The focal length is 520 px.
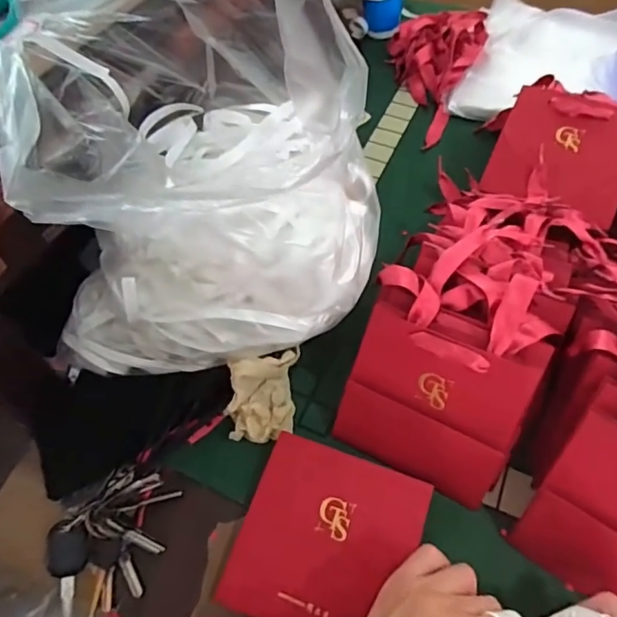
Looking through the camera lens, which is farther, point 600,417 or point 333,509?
point 333,509

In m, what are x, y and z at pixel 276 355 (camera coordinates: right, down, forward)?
(-0.028, 0.042, 0.463)

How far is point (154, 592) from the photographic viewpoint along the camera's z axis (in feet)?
1.423

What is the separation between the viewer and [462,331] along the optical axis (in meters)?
0.418

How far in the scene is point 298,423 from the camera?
0.494 m

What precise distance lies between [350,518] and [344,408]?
90 millimetres

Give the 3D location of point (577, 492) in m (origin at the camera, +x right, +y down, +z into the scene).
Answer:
(0.202, 0.138, 0.385)

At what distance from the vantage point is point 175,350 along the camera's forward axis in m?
0.458

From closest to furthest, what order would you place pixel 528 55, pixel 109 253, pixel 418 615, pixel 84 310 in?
pixel 418 615, pixel 109 253, pixel 84 310, pixel 528 55

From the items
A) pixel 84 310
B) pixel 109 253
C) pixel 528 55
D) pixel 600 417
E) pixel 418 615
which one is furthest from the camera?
pixel 528 55

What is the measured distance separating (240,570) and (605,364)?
32.8 centimetres

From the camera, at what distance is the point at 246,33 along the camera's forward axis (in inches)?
15.93

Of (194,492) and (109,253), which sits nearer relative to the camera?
(109,253)

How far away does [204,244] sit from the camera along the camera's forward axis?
351 mm

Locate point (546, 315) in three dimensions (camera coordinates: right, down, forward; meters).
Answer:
(0.203, 0.006, 0.433)

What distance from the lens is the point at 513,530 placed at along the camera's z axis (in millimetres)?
424

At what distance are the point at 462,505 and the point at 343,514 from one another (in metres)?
0.102

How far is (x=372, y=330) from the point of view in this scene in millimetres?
437

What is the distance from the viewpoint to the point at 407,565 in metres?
0.351

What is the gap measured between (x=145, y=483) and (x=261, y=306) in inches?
7.73

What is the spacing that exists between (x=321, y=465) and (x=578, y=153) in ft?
1.412

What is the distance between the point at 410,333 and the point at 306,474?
150 mm

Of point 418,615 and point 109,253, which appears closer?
point 418,615
